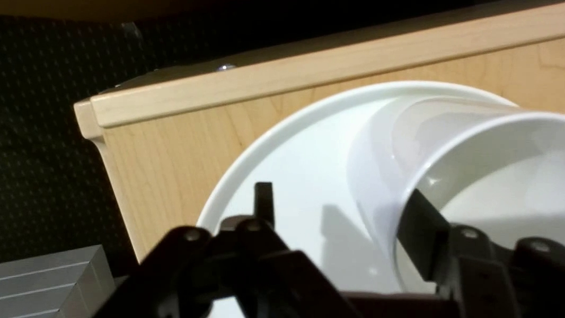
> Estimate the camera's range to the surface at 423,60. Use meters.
0.23 meters
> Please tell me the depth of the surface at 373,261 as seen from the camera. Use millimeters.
262 millimeters
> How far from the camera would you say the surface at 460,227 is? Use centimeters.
13 centimeters
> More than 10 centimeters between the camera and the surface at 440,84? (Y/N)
Y
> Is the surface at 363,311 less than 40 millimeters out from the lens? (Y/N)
N
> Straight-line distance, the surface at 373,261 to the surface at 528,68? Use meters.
0.15 meters
